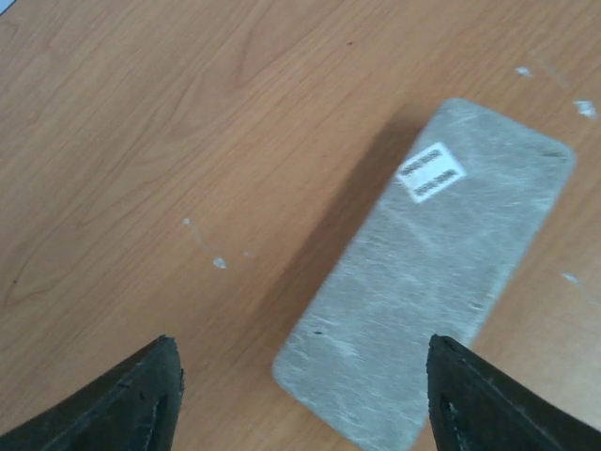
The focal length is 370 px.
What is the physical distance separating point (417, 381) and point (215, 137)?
178mm

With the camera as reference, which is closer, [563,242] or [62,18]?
[563,242]

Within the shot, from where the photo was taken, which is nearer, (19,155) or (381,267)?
(381,267)

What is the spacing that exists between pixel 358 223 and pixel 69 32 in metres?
0.265

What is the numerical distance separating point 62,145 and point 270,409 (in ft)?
0.731

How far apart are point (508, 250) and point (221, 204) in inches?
6.04

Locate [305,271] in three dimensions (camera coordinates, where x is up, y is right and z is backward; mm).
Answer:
(-24, 5, -204)

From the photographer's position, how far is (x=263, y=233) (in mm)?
213

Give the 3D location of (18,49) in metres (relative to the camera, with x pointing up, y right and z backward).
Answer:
(0.138, -0.217, -0.283)

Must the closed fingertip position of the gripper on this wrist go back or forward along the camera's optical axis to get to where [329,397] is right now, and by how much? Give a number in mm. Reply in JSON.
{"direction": "forward", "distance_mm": 60}

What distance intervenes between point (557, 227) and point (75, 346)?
27.7 centimetres

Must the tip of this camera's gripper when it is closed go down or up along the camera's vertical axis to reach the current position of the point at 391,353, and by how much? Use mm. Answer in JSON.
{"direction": "down", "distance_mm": 19}

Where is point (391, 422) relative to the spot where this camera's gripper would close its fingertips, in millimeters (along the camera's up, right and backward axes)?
(-45, 37, -54)

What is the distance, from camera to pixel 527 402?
0.061 meters

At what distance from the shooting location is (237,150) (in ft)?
0.751

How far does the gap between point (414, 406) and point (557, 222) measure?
121mm

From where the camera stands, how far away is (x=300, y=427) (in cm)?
18.6

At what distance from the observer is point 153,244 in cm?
22.4

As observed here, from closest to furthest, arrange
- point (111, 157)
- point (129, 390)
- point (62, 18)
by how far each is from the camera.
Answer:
1. point (129, 390)
2. point (111, 157)
3. point (62, 18)

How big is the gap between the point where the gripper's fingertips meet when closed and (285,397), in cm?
10.9

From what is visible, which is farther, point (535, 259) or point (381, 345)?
point (535, 259)

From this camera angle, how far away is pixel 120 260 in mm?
225

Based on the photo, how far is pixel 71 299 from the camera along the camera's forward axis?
22.5cm

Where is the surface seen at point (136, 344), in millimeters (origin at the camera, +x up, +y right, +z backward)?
(-68, -93, -211)

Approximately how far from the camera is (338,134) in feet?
0.721

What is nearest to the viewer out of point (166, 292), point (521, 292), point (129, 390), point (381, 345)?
point (129, 390)

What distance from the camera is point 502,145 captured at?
168mm
